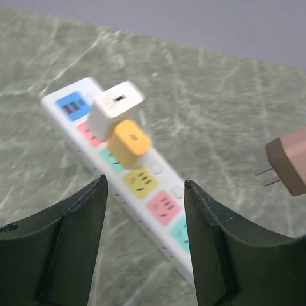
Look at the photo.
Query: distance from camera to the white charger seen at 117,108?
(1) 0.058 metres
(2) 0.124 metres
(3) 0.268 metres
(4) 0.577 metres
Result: (3) 0.268 metres
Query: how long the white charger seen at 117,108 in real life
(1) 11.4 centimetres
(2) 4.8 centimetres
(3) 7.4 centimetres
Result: (3) 7.4 centimetres
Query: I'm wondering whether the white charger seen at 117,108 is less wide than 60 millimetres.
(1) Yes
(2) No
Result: (1) Yes
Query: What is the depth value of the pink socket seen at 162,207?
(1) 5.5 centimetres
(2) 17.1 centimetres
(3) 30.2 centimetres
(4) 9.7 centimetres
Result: (3) 30.2 centimetres
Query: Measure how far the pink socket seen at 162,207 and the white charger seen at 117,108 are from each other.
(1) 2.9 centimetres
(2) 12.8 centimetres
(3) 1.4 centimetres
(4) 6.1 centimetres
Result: (2) 12.8 centimetres
